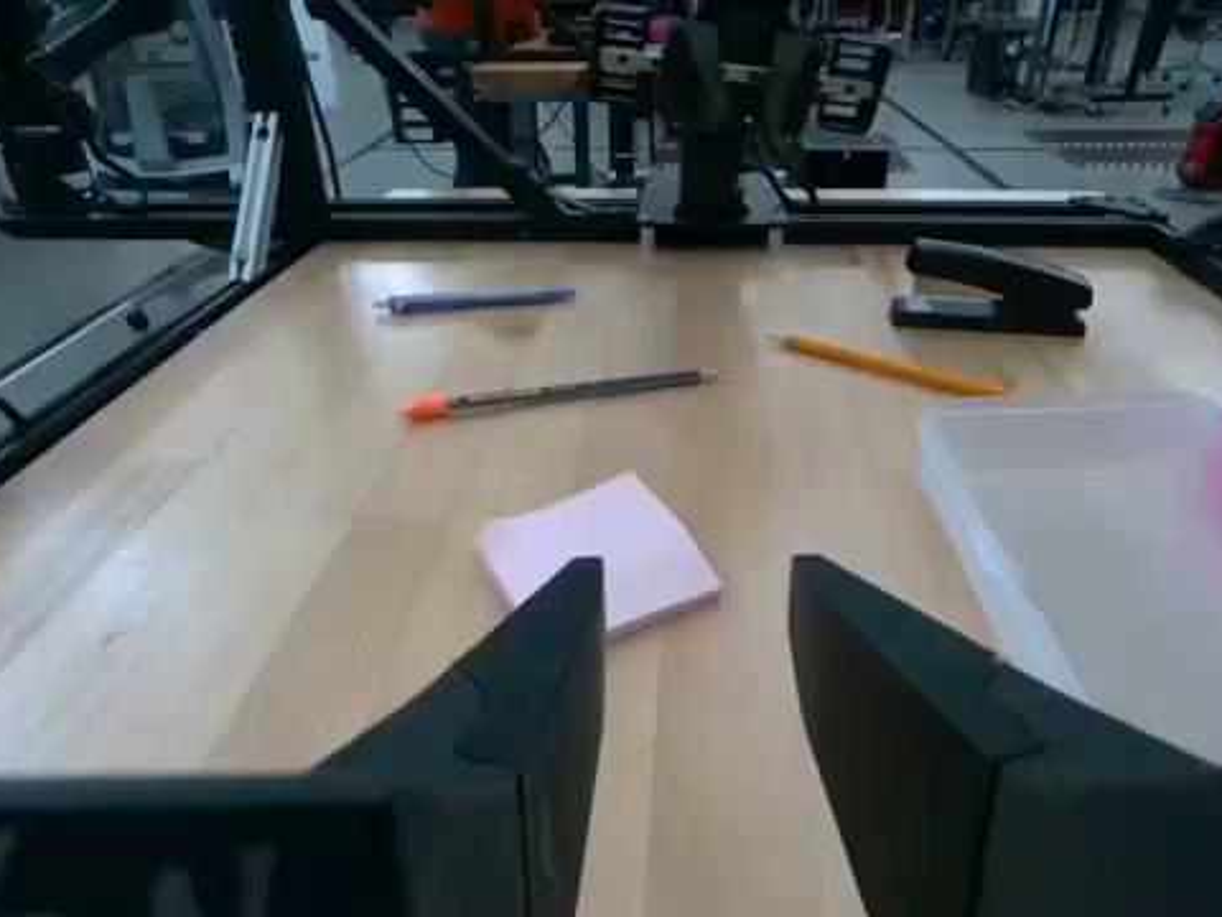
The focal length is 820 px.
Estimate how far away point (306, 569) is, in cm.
33.4
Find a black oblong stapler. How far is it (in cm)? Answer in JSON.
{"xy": [1039, 291], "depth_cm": 52.3}
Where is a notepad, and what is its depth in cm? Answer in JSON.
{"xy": [612, 523], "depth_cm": 34.2}
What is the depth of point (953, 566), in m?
0.33
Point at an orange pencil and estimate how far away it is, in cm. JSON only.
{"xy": [887, 368], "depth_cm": 48.4}
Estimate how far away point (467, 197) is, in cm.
77.6
